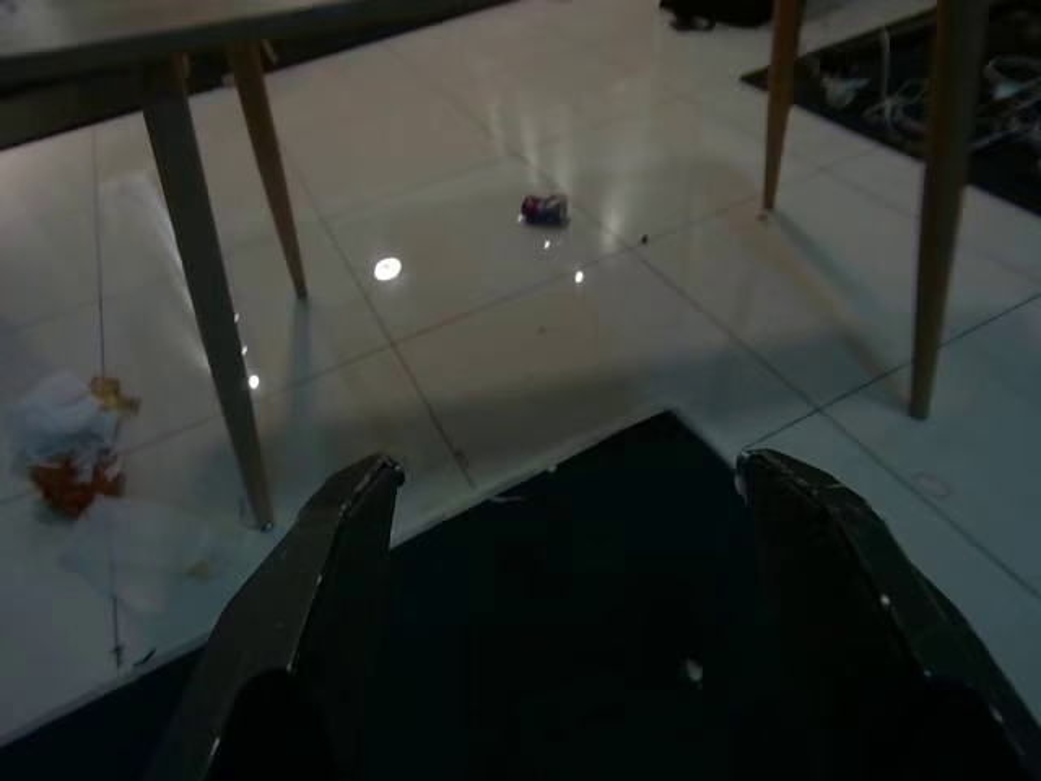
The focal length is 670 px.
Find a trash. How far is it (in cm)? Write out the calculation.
Pixel: (540, 210)
Opposite edges: (521, 209), (568, 209)
Span in pixels = 568 - 521 = 47 px
True span ≈ 10.6 cm
Distance from the camera = focal length * true span / span in pixels = 670 * 10.6 / 47 = 151.1 cm
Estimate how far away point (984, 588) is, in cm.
85.1
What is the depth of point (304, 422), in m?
1.150
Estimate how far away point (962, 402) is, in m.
1.047
